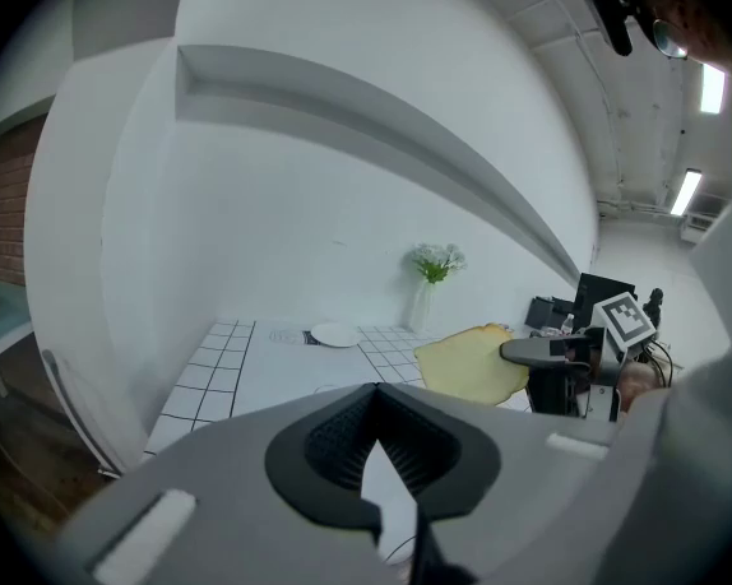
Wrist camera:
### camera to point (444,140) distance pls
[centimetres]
That's 54 centimetres.

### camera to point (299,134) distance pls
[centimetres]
It's roughly 46 centimetres from the lens.

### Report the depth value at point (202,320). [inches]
About 19 inches.

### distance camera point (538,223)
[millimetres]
It's 933 millimetres away.

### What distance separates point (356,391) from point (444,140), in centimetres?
78 centimetres or so.

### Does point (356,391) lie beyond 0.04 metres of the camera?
Yes

